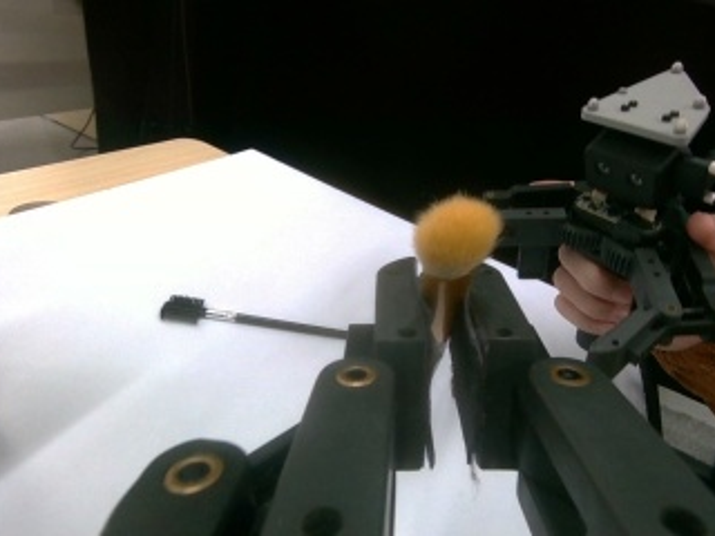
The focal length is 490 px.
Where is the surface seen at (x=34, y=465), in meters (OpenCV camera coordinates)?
(-0.151, 0.093, 0.235)

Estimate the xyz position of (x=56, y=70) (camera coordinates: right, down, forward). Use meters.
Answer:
(-0.914, -0.604, 1.522)

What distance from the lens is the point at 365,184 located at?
48.92 inches

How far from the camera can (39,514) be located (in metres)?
0.218

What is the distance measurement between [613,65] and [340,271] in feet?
2.504

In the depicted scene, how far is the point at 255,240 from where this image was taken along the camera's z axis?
0.446 meters

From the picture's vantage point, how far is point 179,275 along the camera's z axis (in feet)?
1.241

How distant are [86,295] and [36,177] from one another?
8.70 inches

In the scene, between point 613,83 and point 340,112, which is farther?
point 340,112

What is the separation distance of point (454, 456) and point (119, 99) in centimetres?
133.3

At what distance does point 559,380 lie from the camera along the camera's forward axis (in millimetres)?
68

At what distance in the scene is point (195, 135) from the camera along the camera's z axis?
4.859ft

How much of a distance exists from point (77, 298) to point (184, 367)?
9.4cm

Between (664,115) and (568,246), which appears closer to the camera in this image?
(664,115)

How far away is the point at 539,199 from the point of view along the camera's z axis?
0.289m

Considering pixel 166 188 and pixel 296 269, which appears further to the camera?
pixel 166 188

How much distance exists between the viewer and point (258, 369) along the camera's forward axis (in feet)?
1.040
